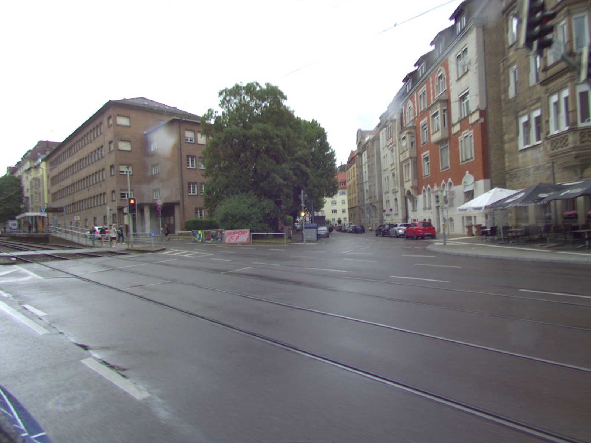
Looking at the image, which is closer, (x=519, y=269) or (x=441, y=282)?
(x=441, y=282)

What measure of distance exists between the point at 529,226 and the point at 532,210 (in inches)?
130

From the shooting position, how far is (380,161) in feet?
196

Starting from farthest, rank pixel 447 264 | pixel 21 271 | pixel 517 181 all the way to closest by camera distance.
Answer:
1. pixel 517 181
2. pixel 21 271
3. pixel 447 264

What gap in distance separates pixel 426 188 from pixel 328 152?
2819 centimetres

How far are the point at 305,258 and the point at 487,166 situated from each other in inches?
799

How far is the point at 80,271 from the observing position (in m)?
12.9

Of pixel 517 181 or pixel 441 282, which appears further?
pixel 517 181

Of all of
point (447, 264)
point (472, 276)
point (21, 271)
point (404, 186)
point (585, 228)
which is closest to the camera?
point (472, 276)

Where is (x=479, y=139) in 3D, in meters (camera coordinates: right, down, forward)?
(14.17, -6.16, 28.17)

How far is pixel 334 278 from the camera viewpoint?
9238 millimetres

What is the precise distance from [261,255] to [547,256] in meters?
10.9

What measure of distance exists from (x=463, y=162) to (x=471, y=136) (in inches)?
91.4

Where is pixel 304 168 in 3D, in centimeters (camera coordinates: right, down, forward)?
(95, -519, 3676)

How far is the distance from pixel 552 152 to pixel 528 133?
6347mm

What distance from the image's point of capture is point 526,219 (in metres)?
23.1

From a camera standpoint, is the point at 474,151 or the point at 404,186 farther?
the point at 404,186

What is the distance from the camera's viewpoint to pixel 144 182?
52913mm

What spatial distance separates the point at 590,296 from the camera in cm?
639

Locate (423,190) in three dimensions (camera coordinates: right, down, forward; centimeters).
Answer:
(1442, -341, 4131)

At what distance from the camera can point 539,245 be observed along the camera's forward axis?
17.6 metres

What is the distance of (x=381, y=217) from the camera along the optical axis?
62.8 meters

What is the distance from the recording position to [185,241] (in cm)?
3319
